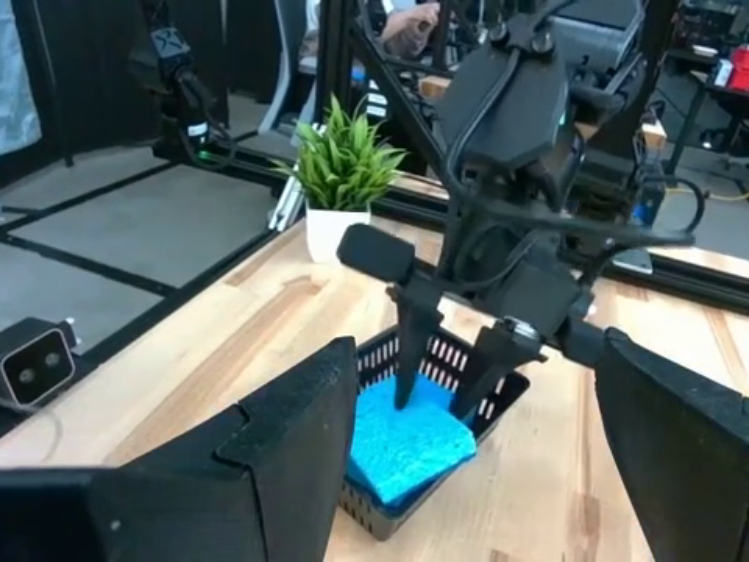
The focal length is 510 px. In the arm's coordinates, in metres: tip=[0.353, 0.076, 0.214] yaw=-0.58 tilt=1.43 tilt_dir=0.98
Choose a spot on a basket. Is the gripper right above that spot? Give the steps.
Basket: at (358, 503)
Going straight down, the gripper lands: below the image
Error right in the image ≈ -0.034 m
Error up in the image ≈ 0.107 m
Image right, in the arm's axes = (cos(yaw), sin(yaw)) = (cos(-0.58), sin(-0.58)) = (0.836, -0.548)
Image up, in the arm's axes = (-sin(yaw), cos(yaw)) = (0.548, 0.836)
Move = error right · image right + error up · image up = -0.034 · (0.836, -0.548) + 0.107 · (0.548, 0.836) = (0.030, 0.108) m
Goal = tip + move = (0.353, 0.076) + (0.030, 0.108) = (0.383, 0.184) m
Length of the move = √(0.030² + 0.108²) = 0.112 m
Lined up (within 0.02 m)? 0.112 ≥ 0.02, so no
